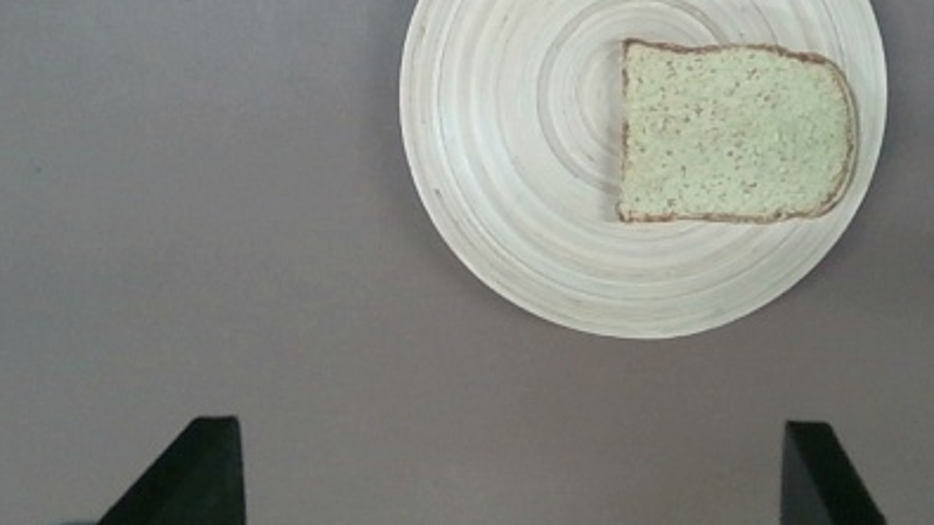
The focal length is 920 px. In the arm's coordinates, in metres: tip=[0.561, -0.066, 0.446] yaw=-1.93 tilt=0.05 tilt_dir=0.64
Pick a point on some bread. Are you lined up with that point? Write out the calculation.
Bread: at (734, 131)
Where the gripper would land: (586, 183)
Offset right in the image ≈ 0.094 m
Offset up in the image ≈ 0.035 m
Image right, in the arm's axes = (cos(yaw), sin(yaw)) = (cos(-1.93), sin(-1.93)) = (-0.352, -0.936)
Image up, in the arm's axes = (-sin(yaw), cos(yaw)) = (0.936, -0.352)
Move = offset right × image right + offset up × image up = 0.094 × (-0.352, -0.936) + 0.035 × (0.936, -0.352) = (0.000, -0.100) m
New position = tip + move = (0.561, -0.066) + (0.000, -0.100) = (0.561, -0.166) m
Length of the move = √(0.000² + (-0.100)²) = 0.100 m
Lined up (within 0.02 m)? 0.100 ≥ 0.02, so no
